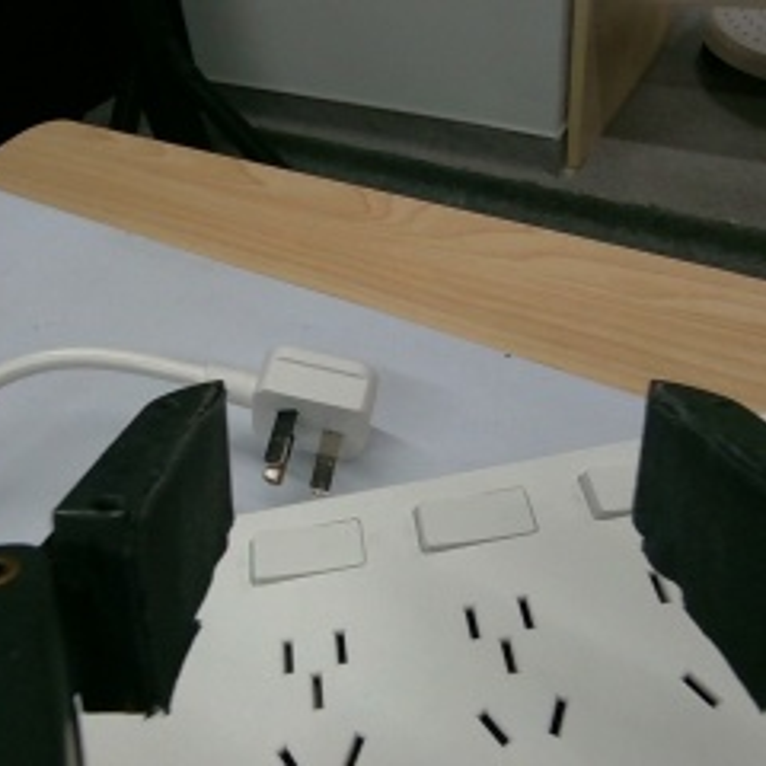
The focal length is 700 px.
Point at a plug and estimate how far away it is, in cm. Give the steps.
Position in the image: (317, 387)
Endpoints: (255, 408), (370, 435)
Apparent size = √((370 - 255)² + (435 - 408)²) = 118 px
Real size ≈ 3.5 cm
Distance from the camera = focal length · real size / apparent size = 700 · 3.5 / 118 = 20.8 cm
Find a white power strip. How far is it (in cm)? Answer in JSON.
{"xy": [448, 627], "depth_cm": 16.0}
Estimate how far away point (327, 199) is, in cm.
36.9
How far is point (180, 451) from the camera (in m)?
0.079
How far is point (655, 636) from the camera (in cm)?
15.2
